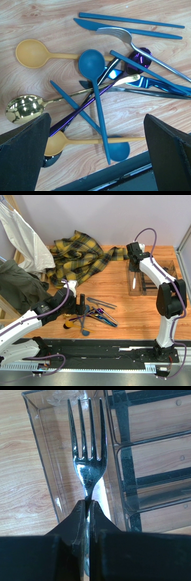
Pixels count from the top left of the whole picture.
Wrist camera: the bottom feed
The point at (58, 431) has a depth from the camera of 228 mm.
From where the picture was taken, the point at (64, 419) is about 225 mm away.
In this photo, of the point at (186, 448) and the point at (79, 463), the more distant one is the point at (186, 448).
